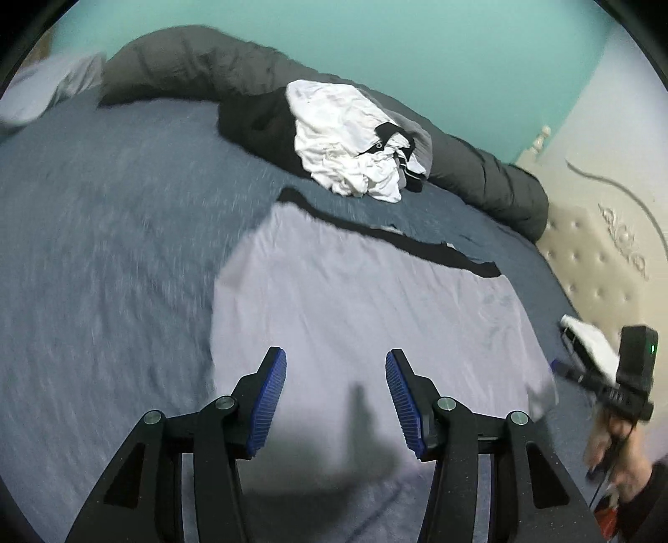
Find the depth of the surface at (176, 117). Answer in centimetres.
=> ~40.7 centimetres.
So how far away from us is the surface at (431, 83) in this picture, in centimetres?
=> ~77.4 centimetres.
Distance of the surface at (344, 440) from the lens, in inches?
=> ~6.6 inches.
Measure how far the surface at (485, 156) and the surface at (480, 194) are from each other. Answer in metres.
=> ~0.204 metres.
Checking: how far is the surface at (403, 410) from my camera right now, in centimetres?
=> ~8.6 centimetres.
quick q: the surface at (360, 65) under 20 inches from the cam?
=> No.
